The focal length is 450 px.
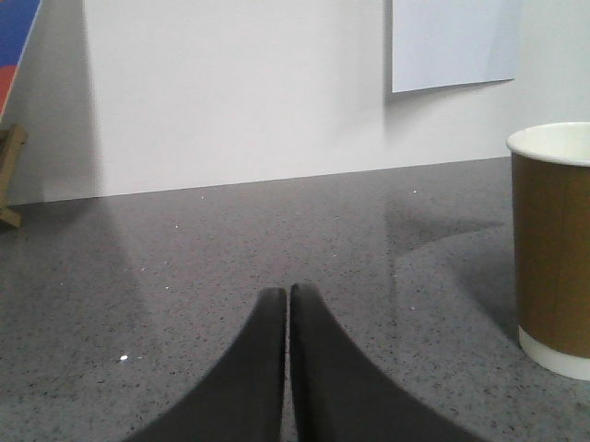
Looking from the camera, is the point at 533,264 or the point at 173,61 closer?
the point at 533,264

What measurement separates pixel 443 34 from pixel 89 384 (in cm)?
57.3

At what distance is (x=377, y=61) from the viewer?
2.110 feet

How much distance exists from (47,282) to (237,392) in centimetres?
43.2

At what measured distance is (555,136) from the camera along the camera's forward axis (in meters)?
0.284

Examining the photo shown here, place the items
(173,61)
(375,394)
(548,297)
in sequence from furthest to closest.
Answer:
(173,61), (548,297), (375,394)

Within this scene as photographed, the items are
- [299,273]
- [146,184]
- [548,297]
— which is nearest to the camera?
[548,297]

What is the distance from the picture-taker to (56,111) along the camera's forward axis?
65.7 centimetres

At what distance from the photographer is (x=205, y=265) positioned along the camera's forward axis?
0.438 meters

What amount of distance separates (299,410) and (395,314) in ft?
0.825

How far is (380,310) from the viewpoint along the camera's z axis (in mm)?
340

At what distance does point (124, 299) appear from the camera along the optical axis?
0.393 meters

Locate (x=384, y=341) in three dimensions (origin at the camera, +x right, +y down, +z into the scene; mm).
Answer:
(68, 94, 307)

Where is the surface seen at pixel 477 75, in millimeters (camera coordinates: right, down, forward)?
(273, -180, 644)

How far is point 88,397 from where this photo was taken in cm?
28.5

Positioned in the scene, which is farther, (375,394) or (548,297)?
(548,297)

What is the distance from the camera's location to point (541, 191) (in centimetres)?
23.6

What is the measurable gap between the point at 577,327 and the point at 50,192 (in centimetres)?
68.6

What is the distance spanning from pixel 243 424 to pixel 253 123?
0.628m

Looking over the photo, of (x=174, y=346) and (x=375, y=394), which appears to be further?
(x=174, y=346)

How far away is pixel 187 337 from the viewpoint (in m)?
0.333

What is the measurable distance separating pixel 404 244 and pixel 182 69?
40.1 cm

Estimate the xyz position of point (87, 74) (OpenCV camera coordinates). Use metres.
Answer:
(-0.278, -0.181, 0.641)
